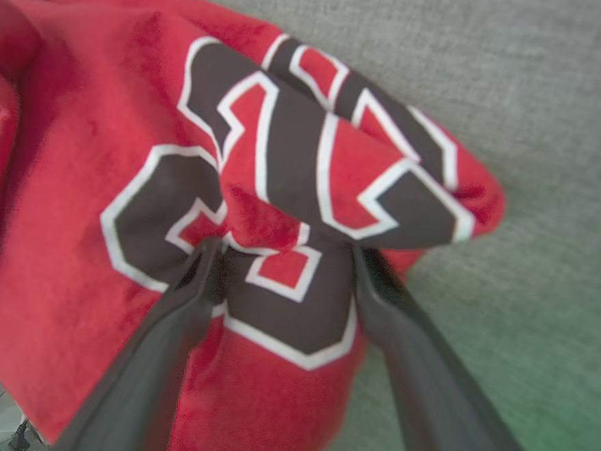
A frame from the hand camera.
Looking through the camera, the point at column 295, row 120 is about 0.076 m away.
Checking the point at column 386, row 164 against the point at column 198, row 125, the one with less depth is the point at column 386, row 164.
In the real scene, the point at column 565, row 192 and the point at column 596, row 340 are separated by 0.032 m, point to point.
The point at column 442, row 285 has a depth from the camera of 0.081 m.
Judging by eye, the point at column 349, row 123 is 0.075 m from the camera.
In camera coordinates, the point at column 565, row 192 has a depth of 0.071 m.
The image puts the point at column 596, row 340 at a depth of 0.070 m.
